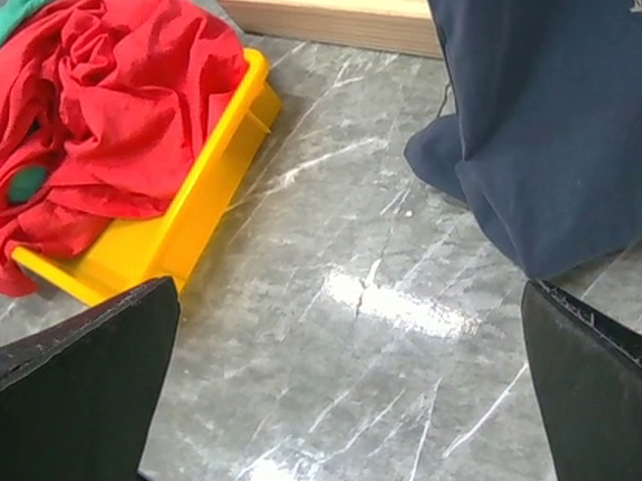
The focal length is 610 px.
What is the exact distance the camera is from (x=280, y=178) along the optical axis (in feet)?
1.74

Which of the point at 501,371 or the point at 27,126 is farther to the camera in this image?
the point at 27,126

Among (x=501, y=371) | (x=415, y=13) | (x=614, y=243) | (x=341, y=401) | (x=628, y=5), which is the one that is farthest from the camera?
(x=415, y=13)

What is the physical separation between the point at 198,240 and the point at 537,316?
41.6 centimetres

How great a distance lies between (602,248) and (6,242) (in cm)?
49.6

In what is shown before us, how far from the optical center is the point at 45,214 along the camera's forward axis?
22.96 inches

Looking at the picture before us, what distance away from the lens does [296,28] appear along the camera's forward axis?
1.861 feet

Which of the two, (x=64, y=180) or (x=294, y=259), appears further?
(x=64, y=180)

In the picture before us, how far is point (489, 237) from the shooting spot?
390mm

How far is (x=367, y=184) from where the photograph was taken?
0.49 m

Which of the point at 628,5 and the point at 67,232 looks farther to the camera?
the point at 67,232

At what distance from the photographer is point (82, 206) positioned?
1.906 feet

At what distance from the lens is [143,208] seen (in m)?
0.57

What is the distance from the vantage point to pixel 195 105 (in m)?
0.53

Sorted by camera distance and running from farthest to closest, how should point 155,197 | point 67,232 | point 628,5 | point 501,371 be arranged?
point 67,232, point 155,197, point 501,371, point 628,5

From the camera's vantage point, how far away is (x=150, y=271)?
0.48 meters

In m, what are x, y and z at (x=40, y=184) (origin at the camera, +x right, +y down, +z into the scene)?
(-0.262, -0.053, 0.589)

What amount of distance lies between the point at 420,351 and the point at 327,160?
18.6cm

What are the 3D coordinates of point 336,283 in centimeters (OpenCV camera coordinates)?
(1.2, 3.3, 46.4)

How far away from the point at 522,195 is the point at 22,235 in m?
0.45

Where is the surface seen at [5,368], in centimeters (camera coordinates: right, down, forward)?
(-4.7, 1.9, 9.4)

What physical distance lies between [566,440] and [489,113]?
0.780ft

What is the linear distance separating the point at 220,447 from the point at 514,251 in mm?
258
